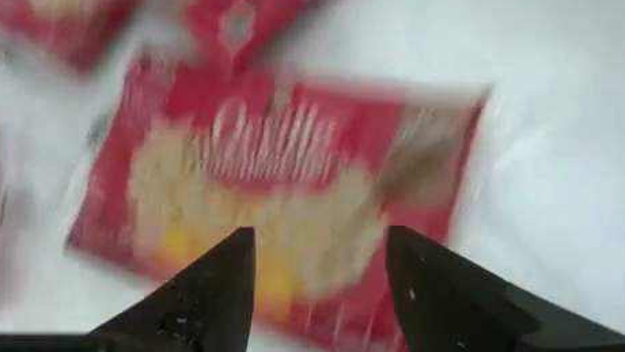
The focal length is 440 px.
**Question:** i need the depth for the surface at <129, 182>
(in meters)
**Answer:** 0.179 m

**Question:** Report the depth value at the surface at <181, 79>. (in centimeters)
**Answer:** 18.5 cm

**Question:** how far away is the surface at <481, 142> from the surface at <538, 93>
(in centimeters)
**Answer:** 2.7 cm

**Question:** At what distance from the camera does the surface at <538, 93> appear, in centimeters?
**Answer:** 16.6 cm

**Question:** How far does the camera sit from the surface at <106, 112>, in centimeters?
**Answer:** 21.1 cm

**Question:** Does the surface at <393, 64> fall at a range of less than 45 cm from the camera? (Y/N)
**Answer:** Y

